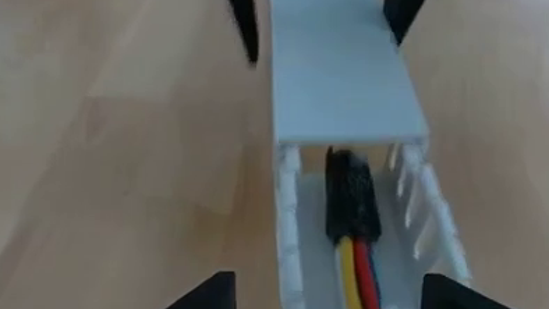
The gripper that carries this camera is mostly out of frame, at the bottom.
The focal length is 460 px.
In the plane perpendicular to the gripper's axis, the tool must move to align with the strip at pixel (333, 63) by 0.9 cm right and 5.0 cm up.
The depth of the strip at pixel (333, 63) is 17.1 cm.
